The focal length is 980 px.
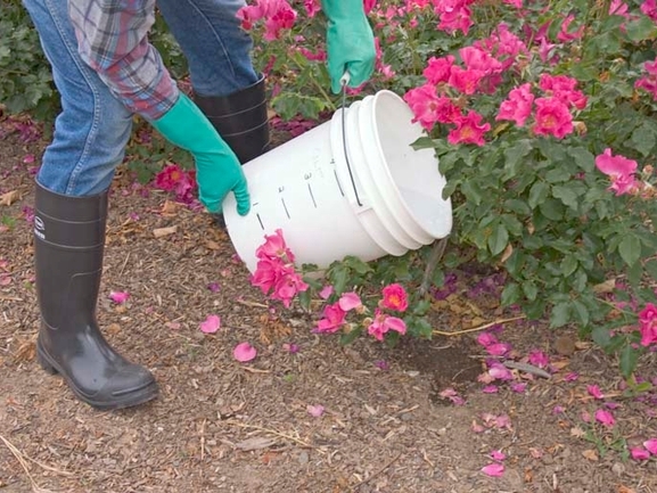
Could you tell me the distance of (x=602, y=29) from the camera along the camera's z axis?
1864 mm

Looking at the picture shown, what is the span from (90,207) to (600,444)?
1153mm

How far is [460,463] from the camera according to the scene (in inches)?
78.7

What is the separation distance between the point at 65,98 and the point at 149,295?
754mm

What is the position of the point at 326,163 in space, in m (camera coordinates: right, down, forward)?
(0.00, -0.18, 2.06)

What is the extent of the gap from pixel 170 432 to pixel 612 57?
1242 millimetres

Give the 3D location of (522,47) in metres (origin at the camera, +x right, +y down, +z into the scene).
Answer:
(0.40, -0.41, 2.04)

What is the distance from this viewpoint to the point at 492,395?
7.15 ft

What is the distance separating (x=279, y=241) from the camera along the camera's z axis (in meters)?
2.06

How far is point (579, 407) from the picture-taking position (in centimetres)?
213

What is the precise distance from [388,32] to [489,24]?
271 millimetres

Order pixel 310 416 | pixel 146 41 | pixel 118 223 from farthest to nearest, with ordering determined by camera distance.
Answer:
1. pixel 118 223
2. pixel 310 416
3. pixel 146 41

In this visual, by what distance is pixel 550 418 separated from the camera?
2.11 metres

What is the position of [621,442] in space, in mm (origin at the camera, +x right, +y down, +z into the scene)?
(608, 407, 2037)

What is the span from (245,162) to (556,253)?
886 mm

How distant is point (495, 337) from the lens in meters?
2.35

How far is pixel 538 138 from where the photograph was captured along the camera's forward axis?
71.7 inches

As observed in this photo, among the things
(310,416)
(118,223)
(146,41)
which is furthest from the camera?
(118,223)

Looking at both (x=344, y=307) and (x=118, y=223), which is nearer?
(x=344, y=307)

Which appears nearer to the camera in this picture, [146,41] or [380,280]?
[146,41]

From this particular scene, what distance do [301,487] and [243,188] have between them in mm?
659

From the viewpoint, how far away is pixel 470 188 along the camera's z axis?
191 centimetres

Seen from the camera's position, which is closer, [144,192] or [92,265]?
[92,265]
